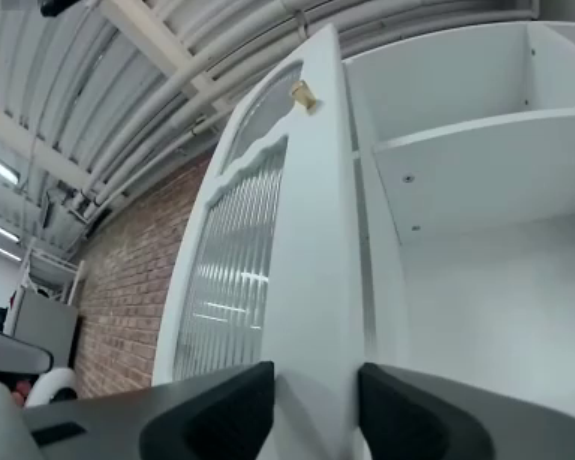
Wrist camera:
What's the camera's distance to the bare white shelves at pixel (512,252)? Give it in m. 0.272
What's the range from the camera to pixel (125,137)? Give it in m. 1.326
Which one is more distant from the lens: pixel (169,324) or pixel (463,125)? pixel (169,324)
Estimate the distance between the camera and pixel (460,241). Give it in m. 0.332
What distance is pixel (123,170) from the camera at? Give it in m. 1.593
Is pixel (114,313) more remote from the camera than pixel (440,218)? (yes/no) Yes
